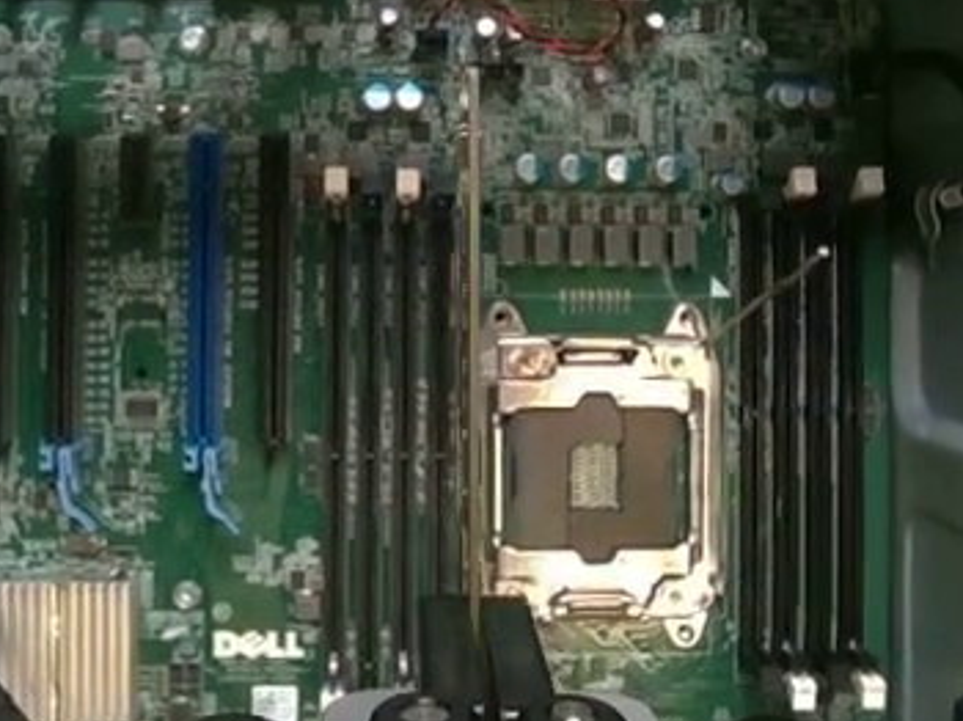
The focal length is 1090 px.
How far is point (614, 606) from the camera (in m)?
0.322
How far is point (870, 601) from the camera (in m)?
0.327
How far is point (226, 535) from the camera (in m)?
0.322
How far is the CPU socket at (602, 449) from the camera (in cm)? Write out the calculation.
Actual span ≈ 8.3 cm
Opposite edges: (599, 336), (607, 614)
Span in the image = sqrt((607 - 599)^2 + (614 - 336)^2) = 278 px
Distance = focal length * actual span / span in the image = 1090 * 8.3 / 278 = 32.5 cm
